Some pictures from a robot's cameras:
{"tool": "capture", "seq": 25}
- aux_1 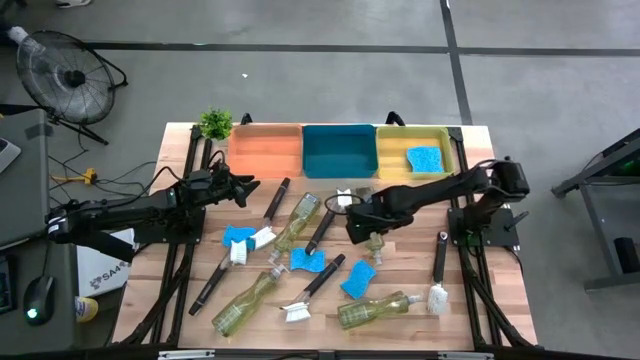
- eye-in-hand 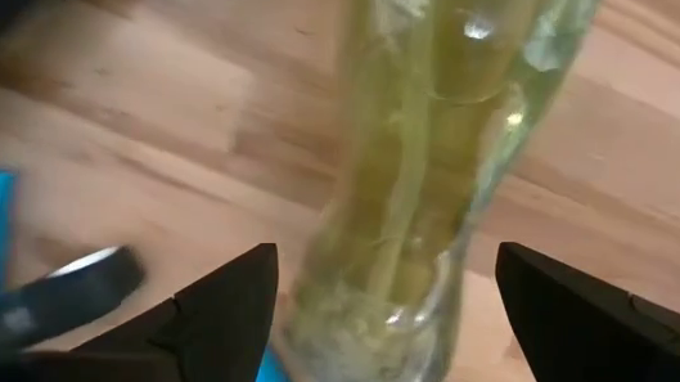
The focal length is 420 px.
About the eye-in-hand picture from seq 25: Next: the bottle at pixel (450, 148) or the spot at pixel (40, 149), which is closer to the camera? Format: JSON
{"answer": "bottle at pixel (450, 148)"}
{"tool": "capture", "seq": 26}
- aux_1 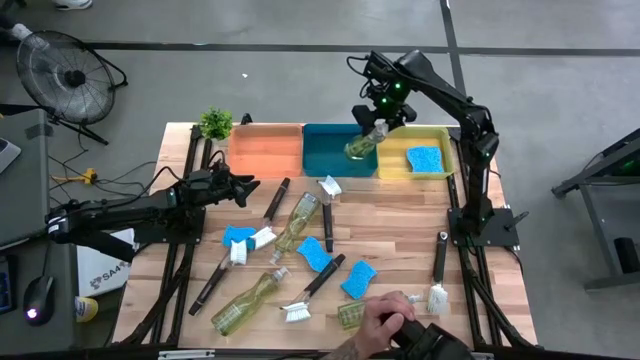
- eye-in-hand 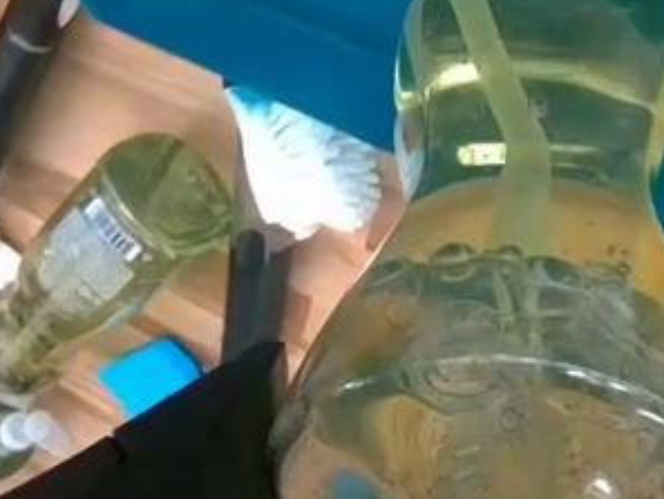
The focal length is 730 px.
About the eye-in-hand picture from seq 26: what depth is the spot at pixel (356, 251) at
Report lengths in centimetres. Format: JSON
{"answer_cm": 37.3}
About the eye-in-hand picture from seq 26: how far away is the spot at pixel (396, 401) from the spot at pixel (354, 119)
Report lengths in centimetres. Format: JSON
{"answer_cm": 21.5}
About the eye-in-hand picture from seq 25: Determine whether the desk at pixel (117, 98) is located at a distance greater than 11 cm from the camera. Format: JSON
{"answer": true}
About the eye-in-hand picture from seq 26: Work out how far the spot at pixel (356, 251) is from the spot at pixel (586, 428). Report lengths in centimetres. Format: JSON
{"answer_cm": 30.0}
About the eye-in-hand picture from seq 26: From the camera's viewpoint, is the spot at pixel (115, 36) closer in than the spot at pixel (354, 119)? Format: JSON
{"answer": false}
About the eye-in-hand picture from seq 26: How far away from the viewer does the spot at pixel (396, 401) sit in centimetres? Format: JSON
{"answer_cm": 7.9}
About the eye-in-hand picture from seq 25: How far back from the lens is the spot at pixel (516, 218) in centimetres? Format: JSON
{"answer_cm": 16.5}
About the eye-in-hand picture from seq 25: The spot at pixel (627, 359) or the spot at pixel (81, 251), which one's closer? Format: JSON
{"answer": "spot at pixel (627, 359)"}
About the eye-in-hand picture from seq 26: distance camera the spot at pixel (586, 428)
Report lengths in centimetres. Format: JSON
{"answer_cm": 7.4}
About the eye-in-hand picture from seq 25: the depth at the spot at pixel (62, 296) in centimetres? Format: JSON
{"answer_cm": 16.4}
